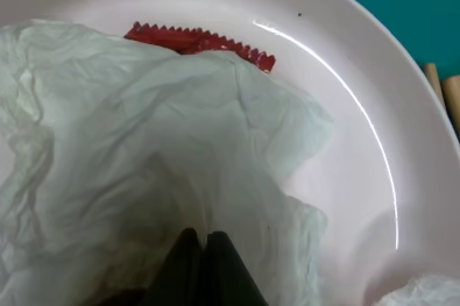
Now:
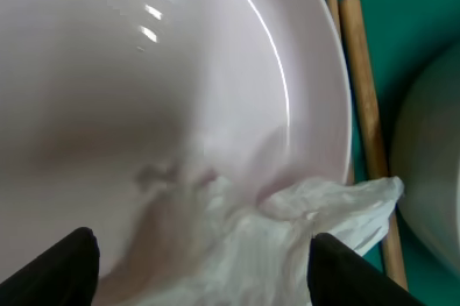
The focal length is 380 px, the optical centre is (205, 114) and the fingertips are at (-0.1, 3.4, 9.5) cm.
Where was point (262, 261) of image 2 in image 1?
out of view
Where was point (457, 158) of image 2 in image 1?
out of view
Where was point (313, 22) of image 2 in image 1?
[412, 95]
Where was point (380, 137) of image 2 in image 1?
out of view
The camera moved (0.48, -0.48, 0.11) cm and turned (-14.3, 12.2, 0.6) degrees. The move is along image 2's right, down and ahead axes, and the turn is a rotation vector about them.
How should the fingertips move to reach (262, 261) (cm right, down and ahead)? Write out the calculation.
Same point in image 1: out of view, so can't triangulate
Depth by eye ≈ 12.5 cm
Right of the camera = (x − centre x) × depth / focal length = (262 − 205) × 12.5 / 380 = 1.9 cm
Down from the camera = (y − centre y) × depth / focal length = (261 − 114) × 12.5 / 380 = 4.8 cm
From the fingertips = (right, down, depth) − fingertips = (1.9, 4.8, 12.5) − (-0.1, 3.4, 9.5) = (2.0, 1.4, 3.0) cm
Between the fingers? no
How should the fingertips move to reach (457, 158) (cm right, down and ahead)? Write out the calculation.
Same point in image 1: out of view, so can't triangulate
Depth by eye ≈ 11.0 cm
Right of the camera = (x − centre x) × depth / focal length = (457 − 205) × 11.0 / 380 = 7.3 cm
Down from the camera = (y − centre y) × depth / focal length = (158 − 114) × 11.0 / 380 = 1.3 cm
From the fingertips = (right, down, depth) − fingertips = (7.3, 1.3, 11.0) − (-0.1, 3.4, 9.5) = (7.4, -2.1, 1.5) cm
Between the fingers? no
